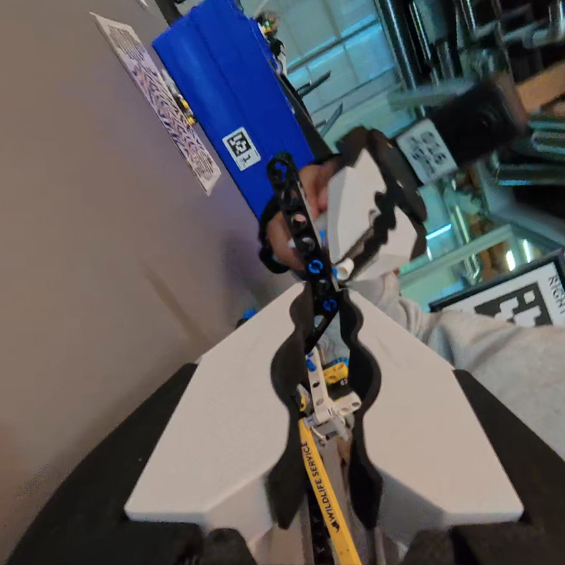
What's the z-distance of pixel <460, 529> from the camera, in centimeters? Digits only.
5.5
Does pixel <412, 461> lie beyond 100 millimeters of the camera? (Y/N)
N.
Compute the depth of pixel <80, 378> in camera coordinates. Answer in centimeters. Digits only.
13.2
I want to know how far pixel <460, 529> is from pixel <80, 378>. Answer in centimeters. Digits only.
11.8
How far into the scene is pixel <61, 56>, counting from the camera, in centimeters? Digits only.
25.0
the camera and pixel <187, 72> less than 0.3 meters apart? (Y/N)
N.
